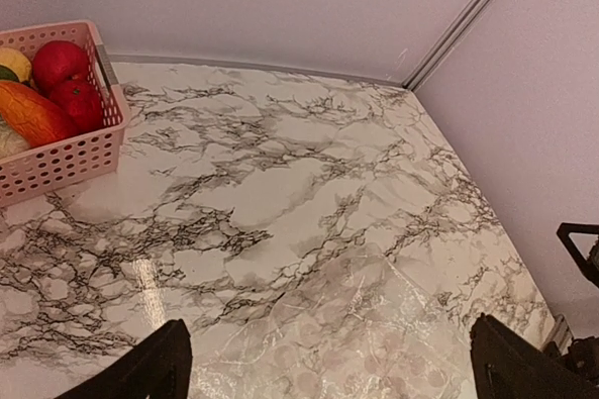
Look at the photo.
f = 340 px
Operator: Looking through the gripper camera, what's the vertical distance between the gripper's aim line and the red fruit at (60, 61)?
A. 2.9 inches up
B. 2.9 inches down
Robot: A
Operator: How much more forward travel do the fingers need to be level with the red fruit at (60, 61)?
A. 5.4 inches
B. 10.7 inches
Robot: B
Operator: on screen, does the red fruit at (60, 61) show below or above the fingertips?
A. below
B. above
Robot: B
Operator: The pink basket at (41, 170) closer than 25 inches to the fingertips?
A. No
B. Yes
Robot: B
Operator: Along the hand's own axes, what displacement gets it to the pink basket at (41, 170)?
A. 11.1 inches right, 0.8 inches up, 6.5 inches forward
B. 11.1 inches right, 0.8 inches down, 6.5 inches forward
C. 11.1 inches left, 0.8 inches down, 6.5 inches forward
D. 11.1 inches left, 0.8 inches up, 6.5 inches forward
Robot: C
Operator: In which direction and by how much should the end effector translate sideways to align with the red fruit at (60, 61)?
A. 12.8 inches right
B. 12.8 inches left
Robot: B
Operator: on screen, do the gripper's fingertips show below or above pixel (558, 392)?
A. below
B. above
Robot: B
